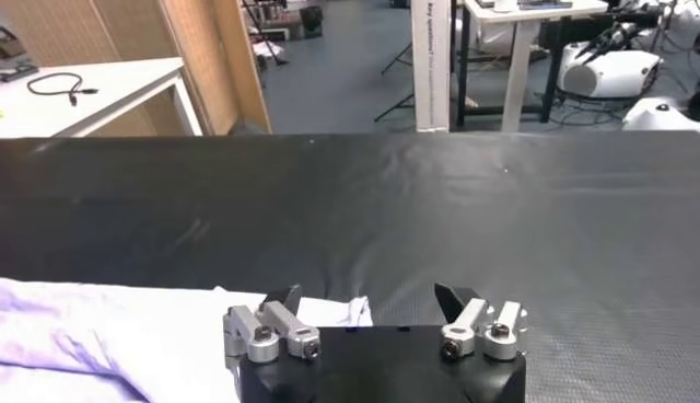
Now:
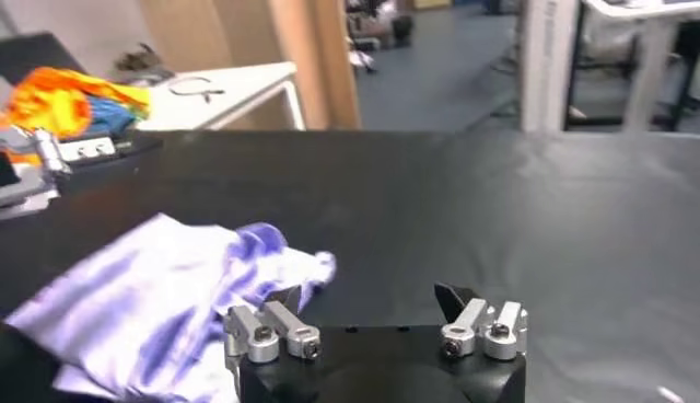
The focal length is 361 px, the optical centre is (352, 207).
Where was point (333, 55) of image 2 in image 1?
[234, 47]
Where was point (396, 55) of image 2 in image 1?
[306, 46]
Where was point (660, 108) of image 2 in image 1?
[537, 99]
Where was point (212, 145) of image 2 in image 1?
[70, 155]
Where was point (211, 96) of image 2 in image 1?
[79, 97]
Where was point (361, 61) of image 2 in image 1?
[270, 52]
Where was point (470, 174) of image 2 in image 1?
[337, 179]
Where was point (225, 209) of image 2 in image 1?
[77, 232]
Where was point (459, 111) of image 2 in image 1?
[368, 103]
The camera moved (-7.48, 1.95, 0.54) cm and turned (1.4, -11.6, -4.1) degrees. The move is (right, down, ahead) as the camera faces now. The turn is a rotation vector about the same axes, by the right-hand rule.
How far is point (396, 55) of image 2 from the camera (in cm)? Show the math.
In image 1: (306, 46)
Lens distortion: small
With the camera's turn undone = (306, 46) rotated by (-1.4, 11.6, 4.1) degrees = (391, 57)
Disparity in x = 391 - 396 = -5 px, too small to triangulate
Depth by eye: about 443.5 cm
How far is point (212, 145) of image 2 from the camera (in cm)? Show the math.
In image 1: (70, 155)
Lens distortion: small
With the camera's turn undone = (70, 155) rotated by (-1.4, 11.6, 4.1) degrees = (177, 154)
Disparity in x = 177 - 212 = -35 px
Pixels from centre = 177 - 352 = -175 px
Depth = (focal length * move right - pixels from centre * move ahead) / disparity = (361 * (-7.48) - (-175) * 0.54) / (-35) = (-2700.28 - (-94.5)) / (-35) = -2605.78 / (-35) = 74.5 cm
